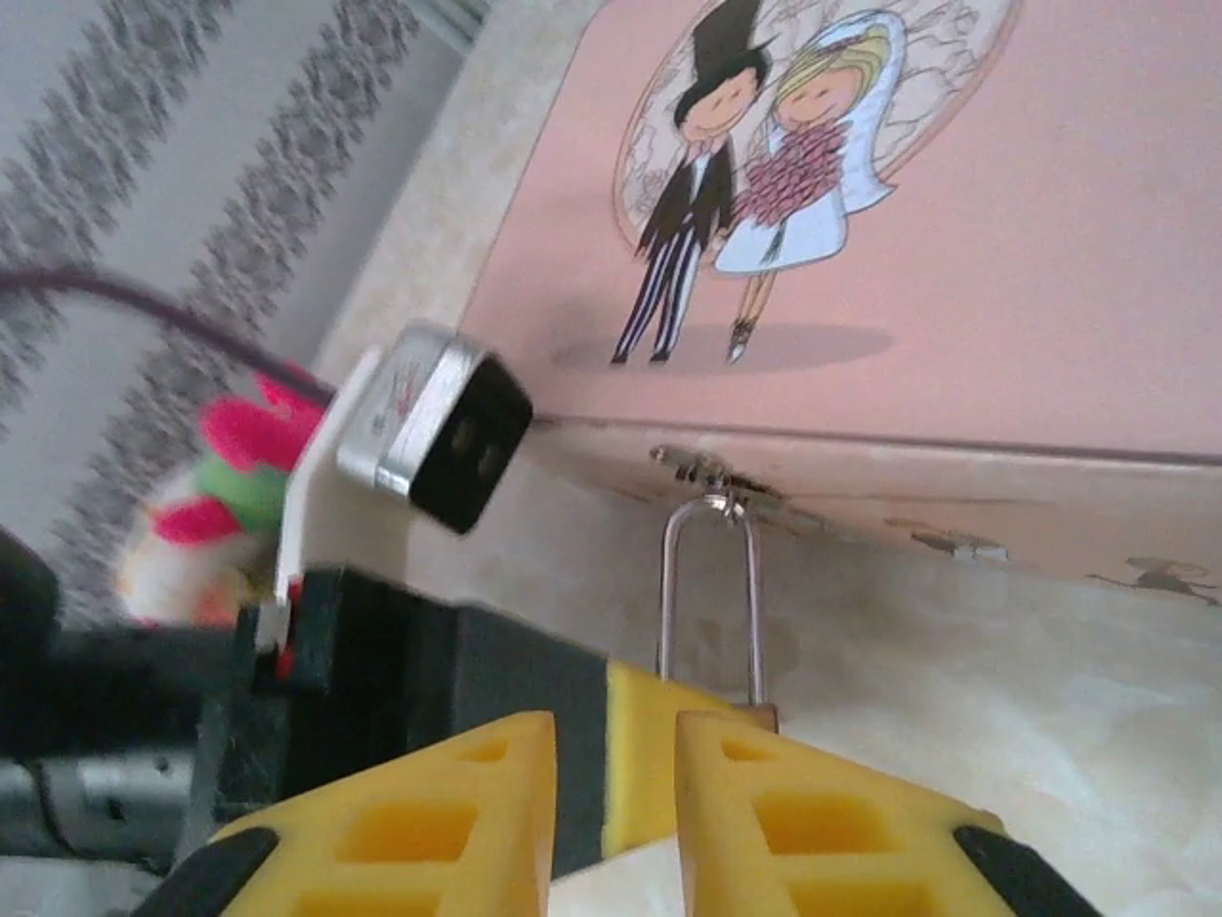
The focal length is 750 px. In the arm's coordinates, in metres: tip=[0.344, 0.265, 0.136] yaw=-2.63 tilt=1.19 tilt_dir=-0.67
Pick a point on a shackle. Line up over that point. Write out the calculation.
Shackle: pixel (711, 595)
Going straight down, the gripper lands at: (794, 794)
Gap right in the picture ≈ -0.069 m
Gap up in the picture ≈ 0.081 m
Picture right, in the arm's axes = (cos(yaw), sin(yaw)) = (cos(-2.63), sin(-2.63)) = (-0.872, -0.490)
Picture up, in the arm's axes = (-sin(yaw), cos(yaw)) = (0.490, -0.872)
Move = gap right * picture right + gap up * picture up = -0.069 * (-0.872, -0.490) + 0.081 * (0.490, -0.872) = (0.100, -0.037) m
Target = tip + move = (0.344, 0.265) + (0.100, -0.037) = (0.444, 0.228) m
Distance to move = sqrt(0.100^2 + (-0.037)^2) = 0.107 m
Lined up to begin with (within 0.02 m)? 0.107 >= 0.02, so no
